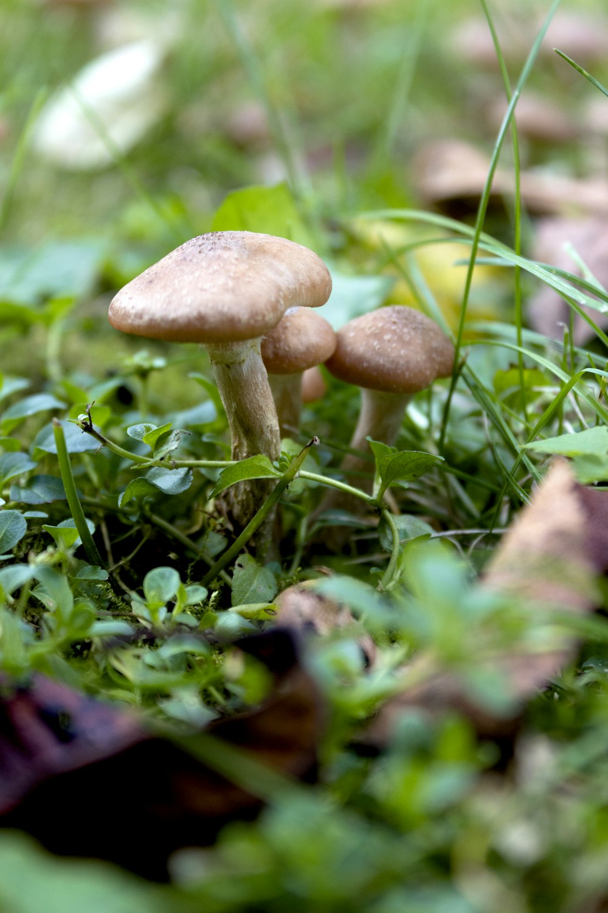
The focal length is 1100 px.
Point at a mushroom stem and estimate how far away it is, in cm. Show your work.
Pixel: (246, 421)
Opposite edges: (241, 342), (259, 547)
Size in the image = sqrt((259 - 241)^2 + (547 - 342)^2) = 206 px
Physical size: about 4.7 cm
Depth = focal length * physical size / size in the image = 1100 * 4.7 / 206 = 25.1 cm
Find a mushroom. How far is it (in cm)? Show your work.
Pixel: (229, 327)
Opposite edges: (213, 234), (248, 521)
Size in the image = sqrt((248 - 213)^2 + (521 - 234)^2) = 289 px
Physical size: about 5.9 cm
Depth = focal length * physical size / size in the image = 1100 * 5.9 / 289 = 22.5 cm
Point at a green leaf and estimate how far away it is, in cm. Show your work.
Pixel: (264, 213)
Opposite edges: (221, 206), (304, 223)
Size in the image = sqrt((304 - 221)^2 + (223 - 206)^2) = 85 px
Physical size: about 2.5 cm
Depth = focal length * physical size / size in the image = 1100 * 2.5 / 85 = 32.4 cm
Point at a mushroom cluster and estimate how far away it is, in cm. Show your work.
Pixel: (281, 346)
Opposite edges: (141, 275), (404, 409)
Size in the image = sqrt((404 - 141)^2 + (409 - 275)^2) = 295 px
Physical size: about 6.7 cm
Depth = focal length * physical size / size in the image = 1100 * 6.7 / 295 = 25.0 cm
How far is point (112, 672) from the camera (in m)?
0.209
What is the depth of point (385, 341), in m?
0.258
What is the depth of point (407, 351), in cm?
25.8
